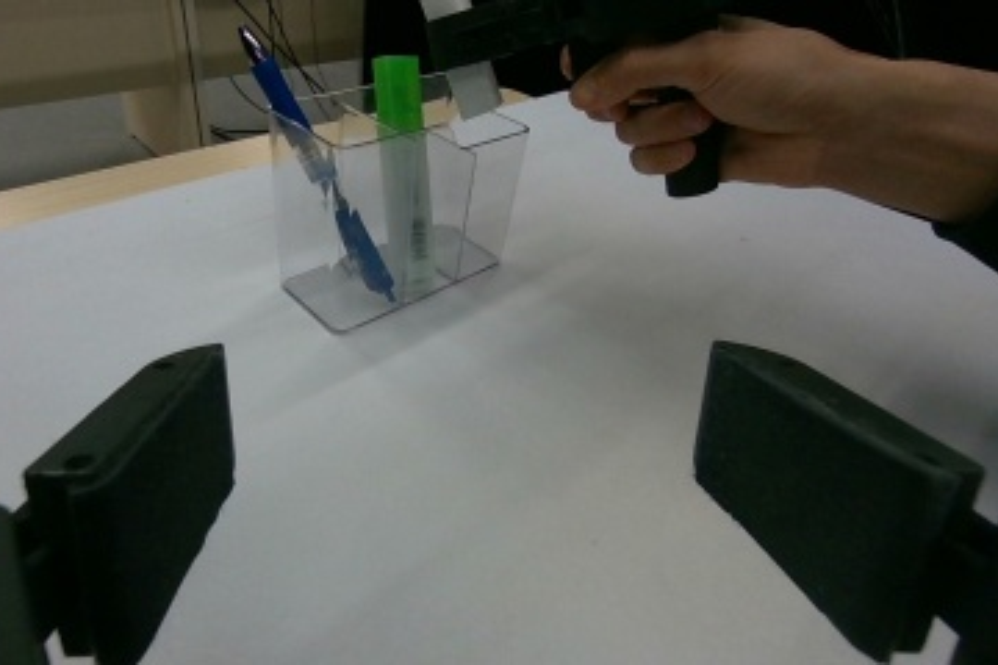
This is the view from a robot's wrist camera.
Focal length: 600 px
Input: Tell me the actual length of the green highlighter seen at (395,67). In m, please.
Output: Approx. 0.124m
Input: what is distance of the green highlighter seen at (395,67) to the camera
In m, please.
Output: Approx. 0.299m
Input: Estimate the camera's range to the blue pen seen at (317,164). In m, please.
Output: Approx. 0.263m
